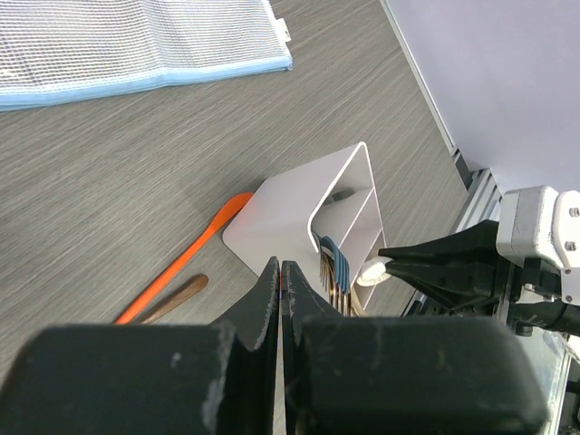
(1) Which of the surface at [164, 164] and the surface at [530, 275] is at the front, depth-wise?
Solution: The surface at [530, 275].
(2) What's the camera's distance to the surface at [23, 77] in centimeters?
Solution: 25.5 centimetres.
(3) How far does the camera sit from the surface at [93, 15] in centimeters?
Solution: 29.1 centimetres.
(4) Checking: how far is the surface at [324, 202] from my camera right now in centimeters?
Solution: 34.4 centimetres.
